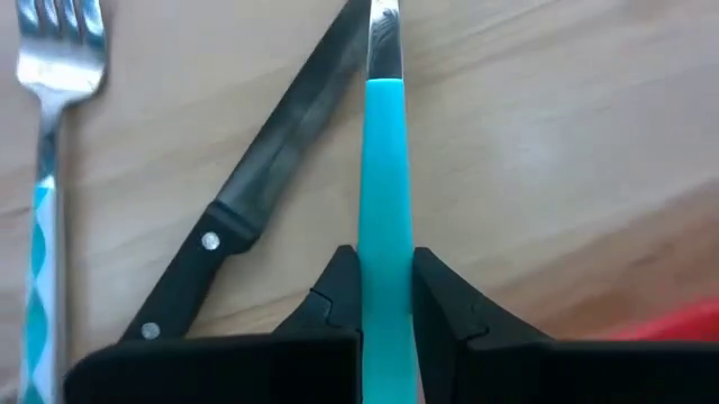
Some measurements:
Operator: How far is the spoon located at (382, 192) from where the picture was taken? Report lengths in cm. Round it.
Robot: Around 10 cm.
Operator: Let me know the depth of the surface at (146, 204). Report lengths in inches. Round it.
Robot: Around 5 in.
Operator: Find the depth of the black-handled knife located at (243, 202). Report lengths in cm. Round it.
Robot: Around 12 cm.
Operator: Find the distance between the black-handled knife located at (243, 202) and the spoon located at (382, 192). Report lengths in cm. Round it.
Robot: Around 5 cm.
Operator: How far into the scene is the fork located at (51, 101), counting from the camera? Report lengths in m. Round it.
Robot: Around 0.12 m.
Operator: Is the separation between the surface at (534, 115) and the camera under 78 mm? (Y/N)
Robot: N.
